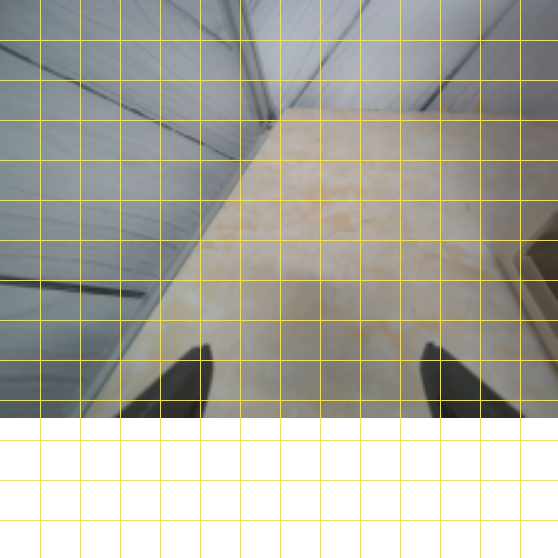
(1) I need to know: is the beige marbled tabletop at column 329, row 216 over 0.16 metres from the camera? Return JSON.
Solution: {"value": true}
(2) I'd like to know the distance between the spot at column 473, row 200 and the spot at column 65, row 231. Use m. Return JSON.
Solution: {"value_m": 0.392}
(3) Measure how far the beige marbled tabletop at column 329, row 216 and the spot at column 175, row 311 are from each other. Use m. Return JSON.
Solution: {"value_m": 0.172}
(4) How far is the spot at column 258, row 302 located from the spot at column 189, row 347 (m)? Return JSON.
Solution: {"value_m": 0.065}
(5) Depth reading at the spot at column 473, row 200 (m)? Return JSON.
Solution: {"value_m": 0.221}
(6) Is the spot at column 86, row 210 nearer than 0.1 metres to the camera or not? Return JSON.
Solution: {"value": false}
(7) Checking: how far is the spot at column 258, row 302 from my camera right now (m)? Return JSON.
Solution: {"value_m": 0.212}
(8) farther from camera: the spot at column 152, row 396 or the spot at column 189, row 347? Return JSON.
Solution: {"value": "spot at column 189, row 347"}
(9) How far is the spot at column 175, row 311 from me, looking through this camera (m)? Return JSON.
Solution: {"value_m": 0.226}
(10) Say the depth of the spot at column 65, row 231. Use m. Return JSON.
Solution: {"value_m": 0.236}
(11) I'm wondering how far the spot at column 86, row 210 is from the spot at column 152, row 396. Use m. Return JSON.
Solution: {"value_m": 0.237}
